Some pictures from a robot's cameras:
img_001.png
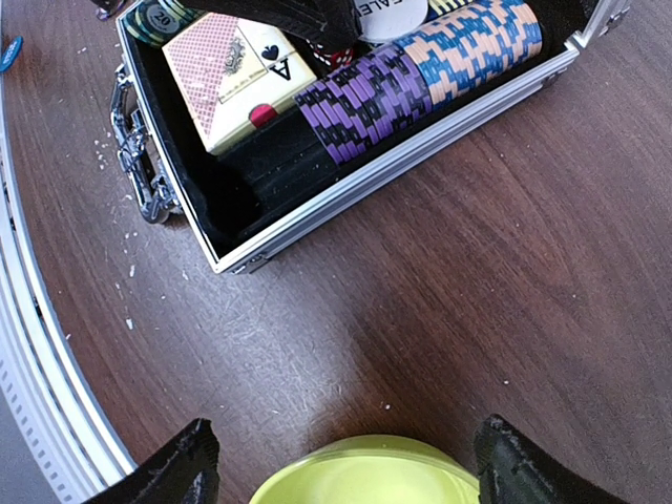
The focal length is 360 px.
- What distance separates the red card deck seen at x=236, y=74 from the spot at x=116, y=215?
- 12.1 centimetres
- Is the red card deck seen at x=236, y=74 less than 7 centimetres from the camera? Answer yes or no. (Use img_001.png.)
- No
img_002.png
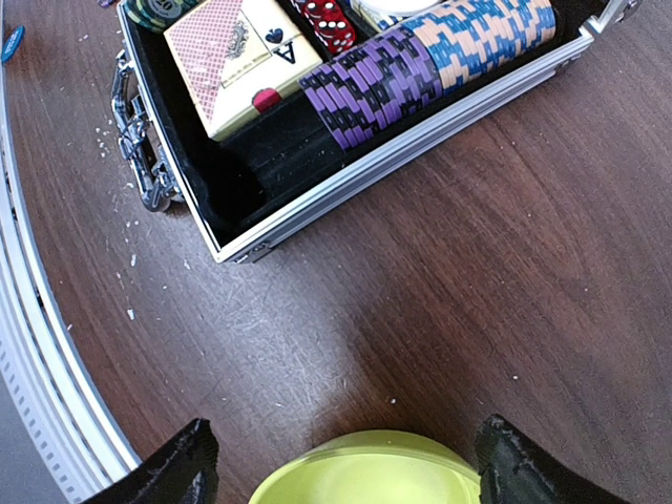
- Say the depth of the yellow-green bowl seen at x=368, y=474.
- 15.7 centimetres
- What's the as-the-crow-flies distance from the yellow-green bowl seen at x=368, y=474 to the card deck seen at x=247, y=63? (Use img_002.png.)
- 21.4 centimetres
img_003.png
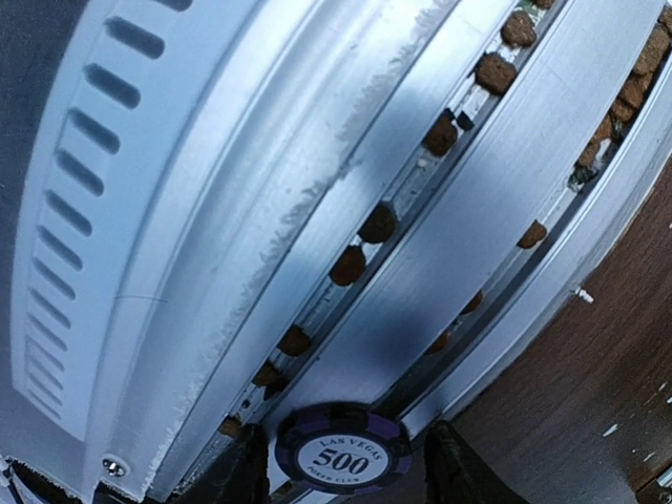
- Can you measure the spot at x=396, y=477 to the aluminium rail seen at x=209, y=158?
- 9.9 centimetres
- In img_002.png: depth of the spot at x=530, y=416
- 14.7 centimetres
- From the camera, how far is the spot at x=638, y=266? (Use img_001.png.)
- 14.6 centimetres
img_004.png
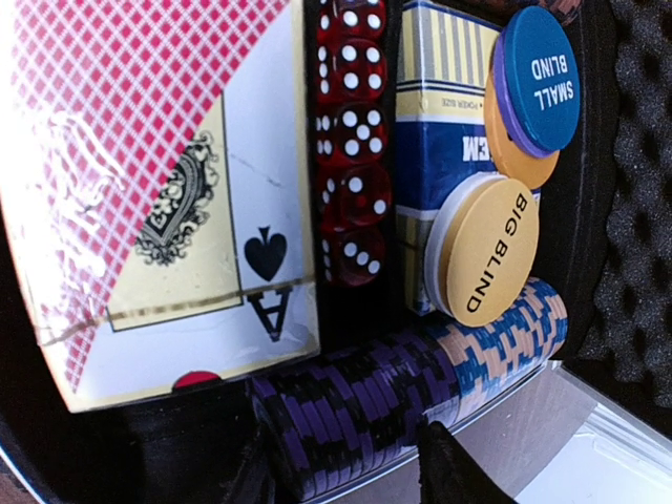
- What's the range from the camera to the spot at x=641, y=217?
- 11.2 centimetres
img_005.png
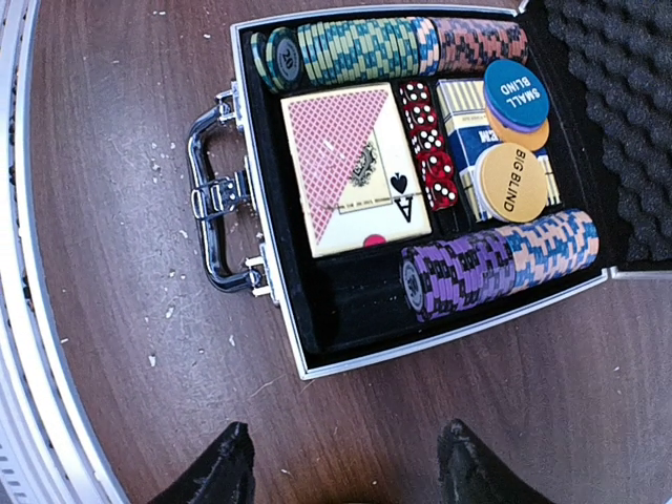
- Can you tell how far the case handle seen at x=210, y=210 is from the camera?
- 18.6 centimetres
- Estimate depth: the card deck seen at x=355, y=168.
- 18.3 centimetres
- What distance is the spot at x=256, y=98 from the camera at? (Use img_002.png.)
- 15.3 centimetres
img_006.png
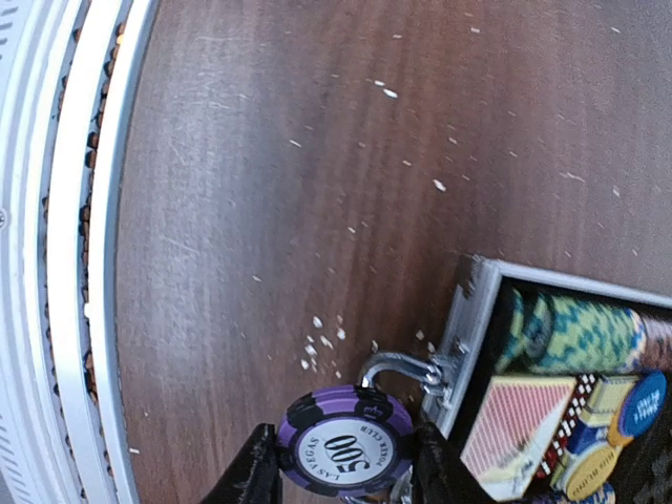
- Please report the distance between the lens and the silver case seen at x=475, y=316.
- 14.6 centimetres
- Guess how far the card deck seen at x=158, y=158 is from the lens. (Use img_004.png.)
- 5.7 centimetres
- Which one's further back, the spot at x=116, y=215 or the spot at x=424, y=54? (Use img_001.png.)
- The spot at x=116, y=215
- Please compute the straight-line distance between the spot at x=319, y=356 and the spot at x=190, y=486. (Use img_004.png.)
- 6.0 centimetres
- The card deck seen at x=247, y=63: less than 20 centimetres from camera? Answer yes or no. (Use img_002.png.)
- Yes
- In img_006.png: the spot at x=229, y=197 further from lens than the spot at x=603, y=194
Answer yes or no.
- No
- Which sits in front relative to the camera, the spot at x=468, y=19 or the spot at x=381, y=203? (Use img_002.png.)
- The spot at x=468, y=19
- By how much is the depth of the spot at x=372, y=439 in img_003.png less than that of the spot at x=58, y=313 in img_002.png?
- 11.9 centimetres
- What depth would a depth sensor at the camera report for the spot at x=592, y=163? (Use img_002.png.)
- 14.7 centimetres
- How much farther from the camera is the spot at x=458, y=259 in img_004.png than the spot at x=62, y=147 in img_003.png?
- 2.8 centimetres
